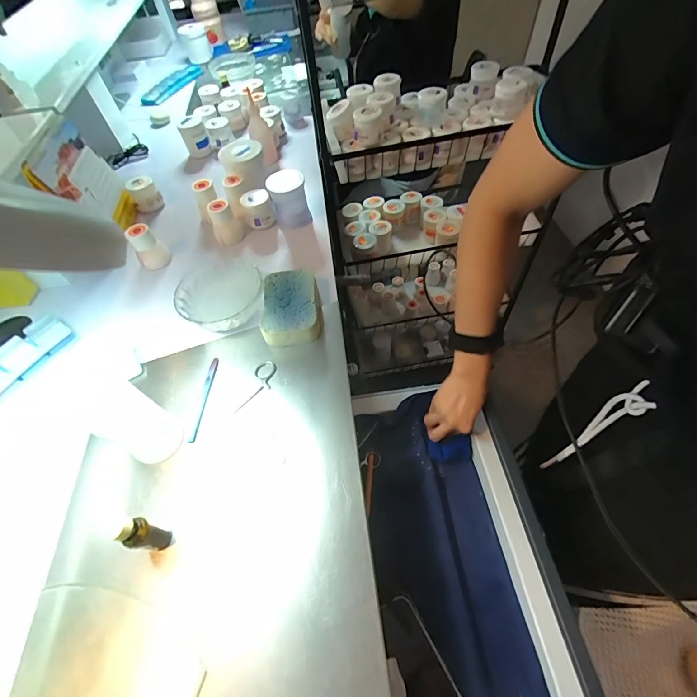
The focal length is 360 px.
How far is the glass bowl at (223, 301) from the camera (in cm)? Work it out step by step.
Endpoints: (173, 296), (262, 296)
Actual size ~ 12.9 cm
Size in pixels = 262 - 173 = 89 px
Distance = focal length * actual size / size in pixels = 360 * 12.9 / 89 = 52.2 cm
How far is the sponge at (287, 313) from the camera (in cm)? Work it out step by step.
Endpoints: (289, 270), (289, 346)
Actual size ~ 10.8 cm
Size in pixels = 346 - 270 = 76 px
Distance = focal length * actual size / size in pixels = 360 * 10.8 / 76 = 51.2 cm
